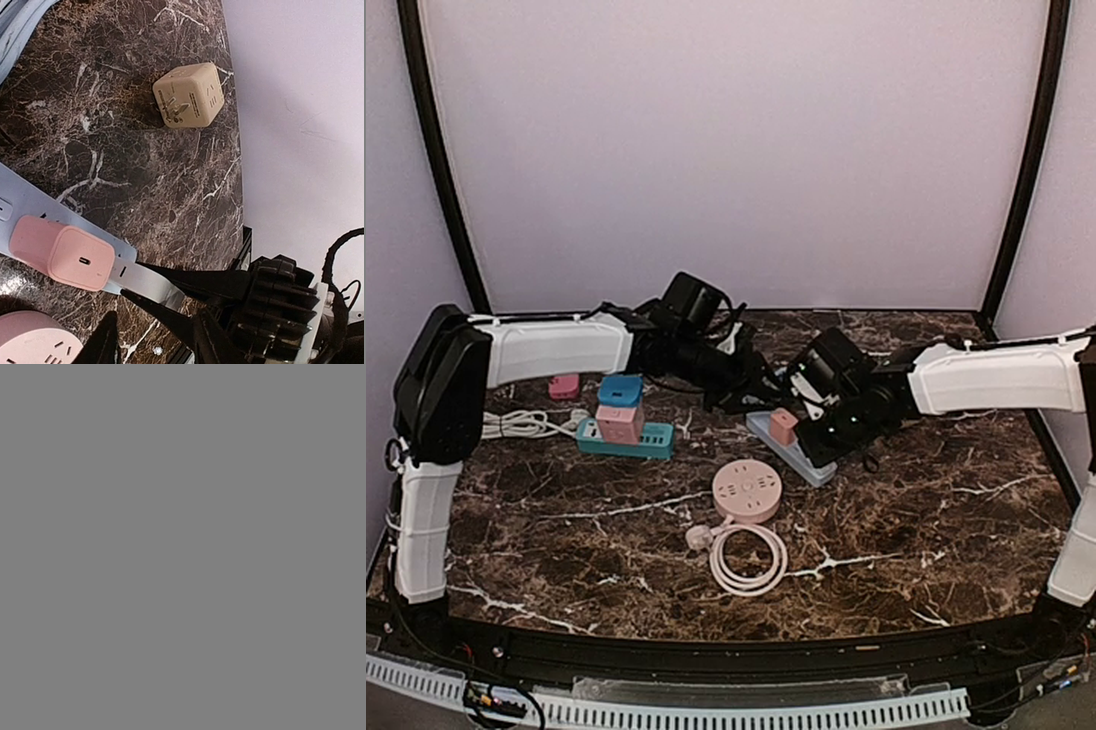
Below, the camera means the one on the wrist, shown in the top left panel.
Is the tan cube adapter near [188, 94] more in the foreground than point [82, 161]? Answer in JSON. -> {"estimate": false}
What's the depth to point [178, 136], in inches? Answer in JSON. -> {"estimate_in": 12.7}
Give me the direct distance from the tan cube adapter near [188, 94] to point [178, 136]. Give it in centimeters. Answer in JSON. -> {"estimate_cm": 8.0}
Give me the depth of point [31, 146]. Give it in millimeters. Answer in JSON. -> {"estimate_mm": 154}
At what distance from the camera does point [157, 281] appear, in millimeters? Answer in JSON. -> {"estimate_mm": 149}
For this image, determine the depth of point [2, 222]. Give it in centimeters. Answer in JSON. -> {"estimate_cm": 11.5}
